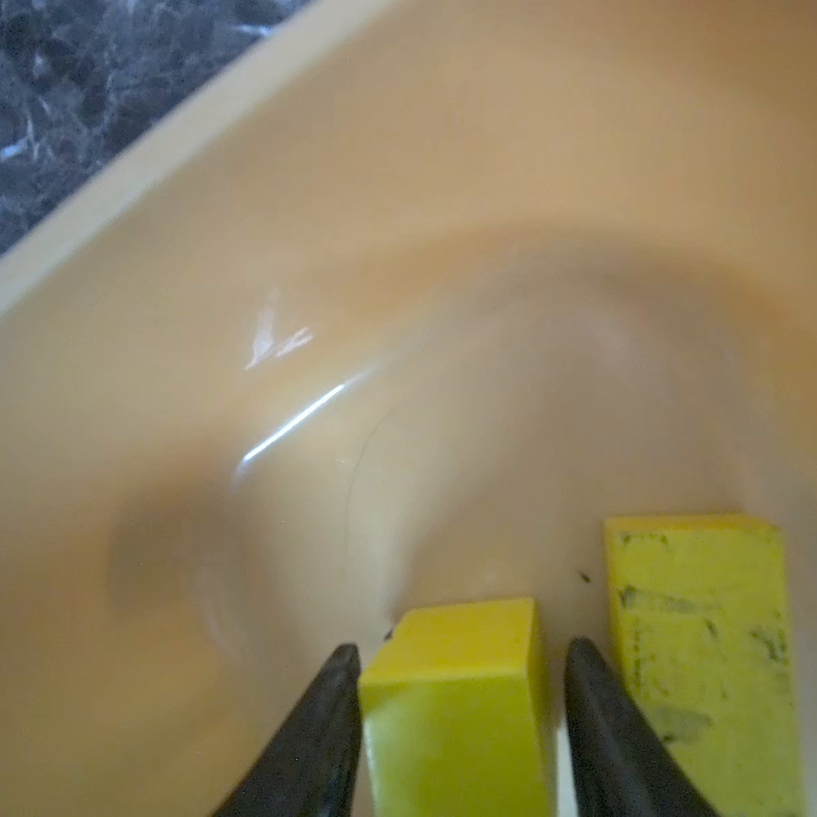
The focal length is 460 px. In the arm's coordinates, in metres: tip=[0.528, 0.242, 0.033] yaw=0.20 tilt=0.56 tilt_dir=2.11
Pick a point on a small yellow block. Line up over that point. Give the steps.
Small yellow block: pixel (453, 707)
Going straight down, the gripper lands at: (463, 665)
Error right in the picture: about 0.002 m
Error up in the picture: about 0.003 m
Picture right, in the arm's axes = (cos(yaw), sin(yaw)) = (cos(0.20), sin(0.20)) = (0.980, 0.199)
Picture up, in the arm's axes = (-sin(yaw), cos(yaw)) = (-0.199, 0.980)
Move = error right * picture right + error up * picture up = 0.002 * (0.980, 0.199) + 0.003 * (-0.199, 0.980) = (0.001, 0.003) m
New position = tip + move = (0.528, 0.242) + (0.001, 0.003) = (0.529, 0.245) m
Distance to move = sqrt(0.001^2 + 0.003^2) = 0.003 m
Already lined up (within 0.02 m)? 0.003 < 0.02, so yes
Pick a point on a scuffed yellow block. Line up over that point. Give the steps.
Scuffed yellow block: pixel (701, 636)
Going straight down, the gripper lands at: (463, 665)
Error right in the picture: about 0.045 m
Error up in the picture: about 0.011 m
Picture right, in the arm's axes = (cos(yaw), sin(yaw)) = (cos(0.20), sin(0.20)) = (0.980, 0.199)
Picture up, in the arm's axes = (-sin(yaw), cos(yaw)) = (-0.199, 0.980)
Move = error right * picture right + error up * picture up = 0.045 * (0.980, 0.199) + 0.011 * (-0.199, 0.980) = (0.042, 0.020) m
New position = tip + move = (0.528, 0.242) + (0.042, 0.020) = (0.570, 0.262) m
Distance to move = sqrt(0.042^2 + 0.020^2) = 0.047 m
Already lined up (within 0.02 m)? 0.047 >= 0.02, so no
